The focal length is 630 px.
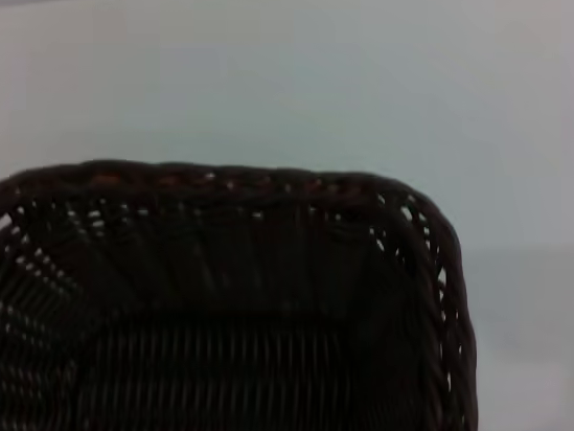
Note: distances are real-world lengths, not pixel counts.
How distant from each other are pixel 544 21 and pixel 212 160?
245 mm

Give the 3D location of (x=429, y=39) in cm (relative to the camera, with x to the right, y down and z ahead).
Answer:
(9.9, -12.2, 44.3)

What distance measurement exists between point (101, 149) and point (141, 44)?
93 mm

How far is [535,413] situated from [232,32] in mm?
324

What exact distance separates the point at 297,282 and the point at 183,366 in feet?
0.27

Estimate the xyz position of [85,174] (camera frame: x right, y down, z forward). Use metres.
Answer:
(-0.093, -0.019, 0.297)

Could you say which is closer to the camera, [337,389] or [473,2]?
[337,389]

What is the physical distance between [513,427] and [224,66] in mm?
300

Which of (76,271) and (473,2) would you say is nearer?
(76,271)

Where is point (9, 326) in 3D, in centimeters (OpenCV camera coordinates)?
(-14.3, 5.8, 33.3)

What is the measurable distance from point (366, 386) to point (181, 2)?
1.052 feet

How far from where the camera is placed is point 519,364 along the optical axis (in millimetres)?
341

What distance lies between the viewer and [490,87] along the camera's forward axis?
42.0 centimetres

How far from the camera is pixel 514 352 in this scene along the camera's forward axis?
344 millimetres

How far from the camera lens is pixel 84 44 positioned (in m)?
0.48

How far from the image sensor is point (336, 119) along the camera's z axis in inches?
16.68

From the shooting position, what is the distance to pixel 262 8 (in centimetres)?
47.6

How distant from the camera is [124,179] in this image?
296 millimetres

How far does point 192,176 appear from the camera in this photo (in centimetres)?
29.5

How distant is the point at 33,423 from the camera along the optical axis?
344 millimetres
